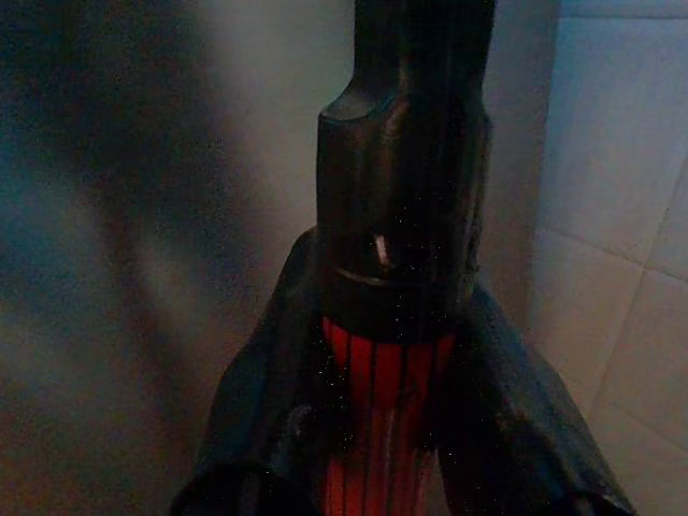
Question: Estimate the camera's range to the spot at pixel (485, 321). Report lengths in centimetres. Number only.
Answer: 6.7

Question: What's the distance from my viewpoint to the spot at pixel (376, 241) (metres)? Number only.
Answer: 0.057

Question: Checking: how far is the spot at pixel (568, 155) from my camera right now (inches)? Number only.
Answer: 17.4

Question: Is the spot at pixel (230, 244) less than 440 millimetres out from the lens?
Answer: Yep

